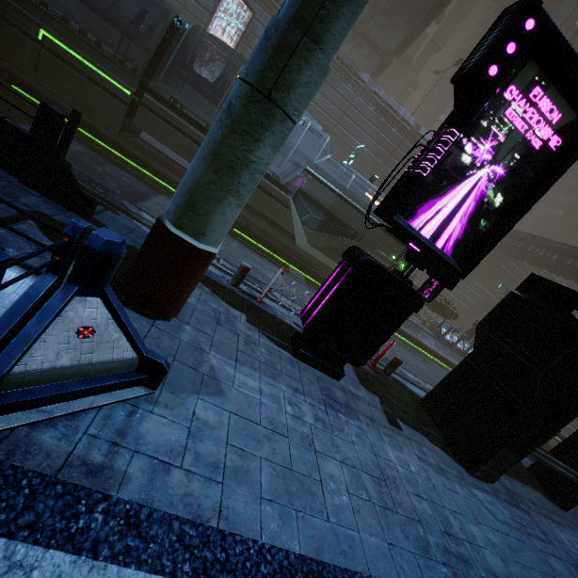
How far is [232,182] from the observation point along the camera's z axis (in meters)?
3.40

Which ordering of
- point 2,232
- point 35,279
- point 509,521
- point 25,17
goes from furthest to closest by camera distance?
point 25,17
point 509,521
point 2,232
point 35,279

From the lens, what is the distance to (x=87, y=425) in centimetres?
244

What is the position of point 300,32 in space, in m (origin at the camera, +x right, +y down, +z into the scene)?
(0.11, -2.50, 2.91)

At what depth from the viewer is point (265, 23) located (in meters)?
24.3

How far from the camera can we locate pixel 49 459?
2.10m

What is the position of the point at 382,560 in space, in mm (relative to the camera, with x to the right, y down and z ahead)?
(964, 2801, 3160)

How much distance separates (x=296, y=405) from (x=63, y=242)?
3.49m

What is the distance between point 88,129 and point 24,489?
14.7 meters

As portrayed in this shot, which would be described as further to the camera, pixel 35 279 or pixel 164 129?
pixel 164 129

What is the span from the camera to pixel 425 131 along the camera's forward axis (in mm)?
29650

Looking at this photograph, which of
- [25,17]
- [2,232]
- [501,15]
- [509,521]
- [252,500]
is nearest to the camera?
[252,500]

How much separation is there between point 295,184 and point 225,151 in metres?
10.2

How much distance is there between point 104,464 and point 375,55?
3899 centimetres

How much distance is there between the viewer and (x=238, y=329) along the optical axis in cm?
516

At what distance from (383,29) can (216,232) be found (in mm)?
34252

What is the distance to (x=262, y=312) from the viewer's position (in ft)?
20.9

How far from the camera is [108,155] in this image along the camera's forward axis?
12553 mm

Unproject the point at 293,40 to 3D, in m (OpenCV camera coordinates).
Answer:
(0.04, -2.44, 2.93)

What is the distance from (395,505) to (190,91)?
31160 millimetres

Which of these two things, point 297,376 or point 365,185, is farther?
point 365,185

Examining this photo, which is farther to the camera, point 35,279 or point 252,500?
point 252,500

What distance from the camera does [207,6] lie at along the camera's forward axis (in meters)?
23.6
